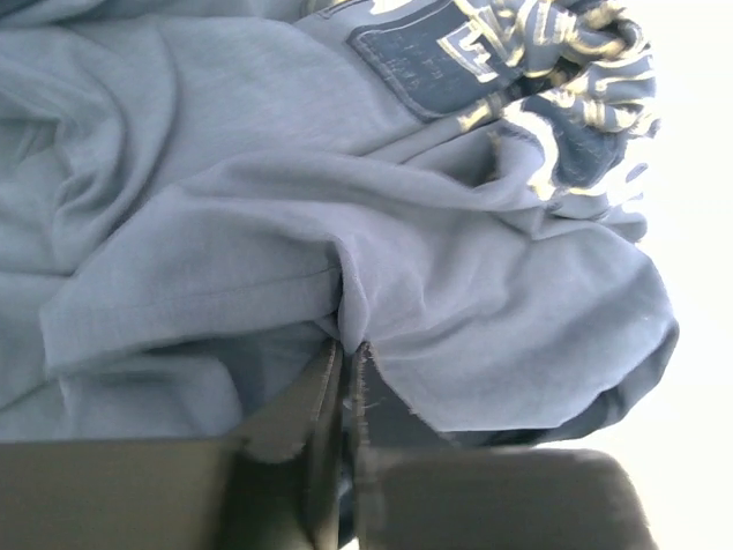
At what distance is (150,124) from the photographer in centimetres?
13.3

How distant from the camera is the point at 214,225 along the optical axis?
0.120m

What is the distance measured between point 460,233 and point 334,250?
5.0 cm

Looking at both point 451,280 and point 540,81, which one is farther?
point 540,81

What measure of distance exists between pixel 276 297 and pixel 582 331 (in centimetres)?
10.9

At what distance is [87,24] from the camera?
0.136m

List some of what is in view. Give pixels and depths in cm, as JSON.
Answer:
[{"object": "white letters", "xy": [484, 76], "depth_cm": 16.8}]

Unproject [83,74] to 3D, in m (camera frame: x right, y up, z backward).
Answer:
(-0.082, 0.058, -0.130)

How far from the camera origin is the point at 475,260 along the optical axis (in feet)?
0.505

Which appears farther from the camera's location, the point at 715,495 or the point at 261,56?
the point at 715,495

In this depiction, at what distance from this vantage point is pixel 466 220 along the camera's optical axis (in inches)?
6.17

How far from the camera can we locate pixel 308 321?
0.439 feet

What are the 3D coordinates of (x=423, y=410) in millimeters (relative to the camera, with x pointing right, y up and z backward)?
(18, -44, -144)

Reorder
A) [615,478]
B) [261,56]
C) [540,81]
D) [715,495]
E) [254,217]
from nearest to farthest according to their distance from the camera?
[615,478]
[254,217]
[261,56]
[540,81]
[715,495]

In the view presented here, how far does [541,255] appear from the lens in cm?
16.4

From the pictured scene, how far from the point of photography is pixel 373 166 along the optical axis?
0.449ft

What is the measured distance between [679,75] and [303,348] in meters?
0.244
